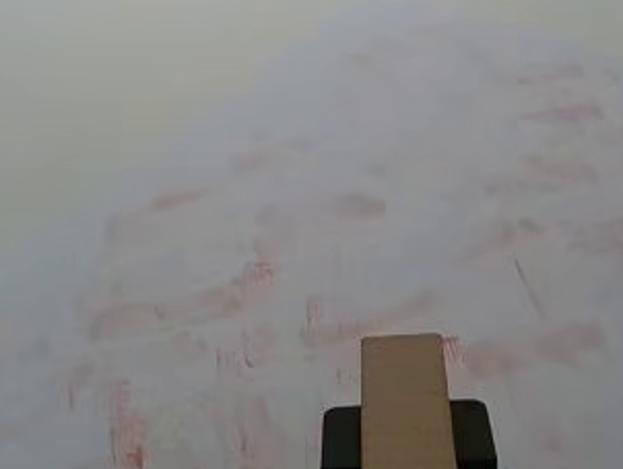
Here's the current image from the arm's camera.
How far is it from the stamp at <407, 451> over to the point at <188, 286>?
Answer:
112 mm
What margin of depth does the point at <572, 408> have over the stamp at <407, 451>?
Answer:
57 mm
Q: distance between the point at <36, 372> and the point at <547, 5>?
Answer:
287 mm
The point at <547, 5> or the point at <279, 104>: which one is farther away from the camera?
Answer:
the point at <547, 5>
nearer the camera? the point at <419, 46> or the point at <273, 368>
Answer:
the point at <273, 368>
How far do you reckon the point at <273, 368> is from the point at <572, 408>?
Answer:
81 mm
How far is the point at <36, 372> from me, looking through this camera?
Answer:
227 mm
